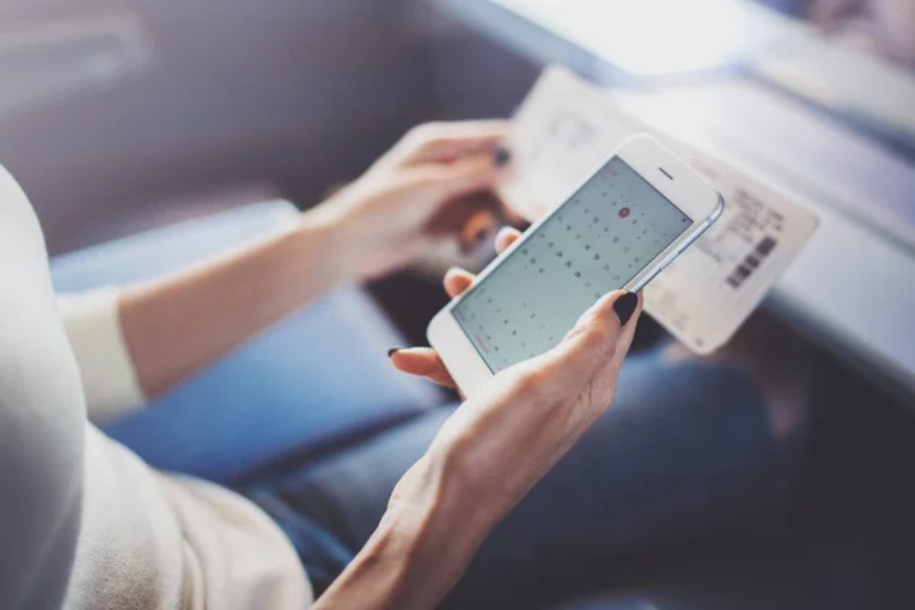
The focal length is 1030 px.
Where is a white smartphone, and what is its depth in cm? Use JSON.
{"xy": [577, 260], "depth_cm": 43.3}
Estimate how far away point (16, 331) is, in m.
0.36
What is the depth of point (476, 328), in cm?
45.1
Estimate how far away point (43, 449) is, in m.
0.35
